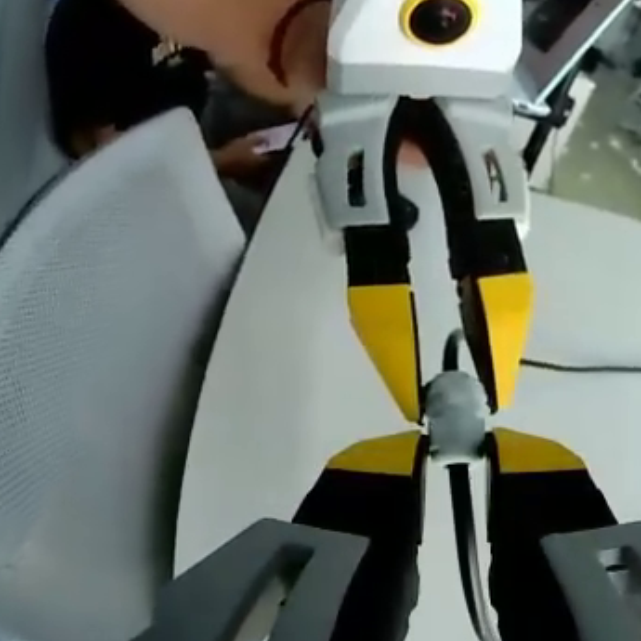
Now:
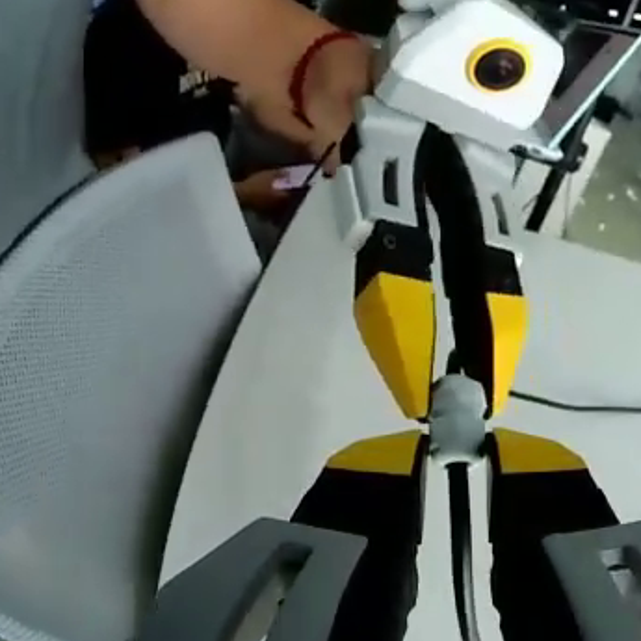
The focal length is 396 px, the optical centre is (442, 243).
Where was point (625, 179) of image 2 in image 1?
[608, 129]
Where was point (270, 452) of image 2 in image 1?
[269, 435]
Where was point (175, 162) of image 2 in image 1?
[151, 144]
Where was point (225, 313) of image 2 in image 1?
[212, 291]
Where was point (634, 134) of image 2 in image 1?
[617, 84]
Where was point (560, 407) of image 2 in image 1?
[557, 369]
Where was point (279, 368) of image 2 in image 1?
[272, 347]
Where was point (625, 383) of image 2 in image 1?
[617, 343]
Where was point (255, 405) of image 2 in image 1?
[250, 388]
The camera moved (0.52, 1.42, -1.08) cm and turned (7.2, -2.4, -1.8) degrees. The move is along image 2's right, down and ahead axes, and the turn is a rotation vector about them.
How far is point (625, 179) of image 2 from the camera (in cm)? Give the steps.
Match in image 1: (608, 129)
Lens distortion: too large to triangulate
Depth by eye: about 408.3 cm
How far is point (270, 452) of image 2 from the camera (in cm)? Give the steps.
Match in image 1: (269, 435)
Lens distortion: too large to triangulate
Depth by eye: about 25.4 cm
